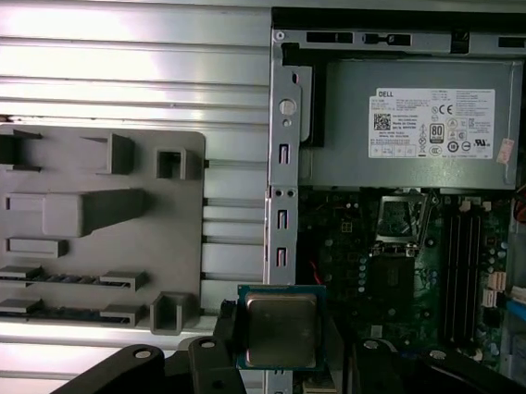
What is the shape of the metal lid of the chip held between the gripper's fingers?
Square with rounded corners

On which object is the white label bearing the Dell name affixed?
The grey metal power supply

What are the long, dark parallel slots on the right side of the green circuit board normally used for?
Holding memory modules

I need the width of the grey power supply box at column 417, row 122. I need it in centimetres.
7.7 cm.

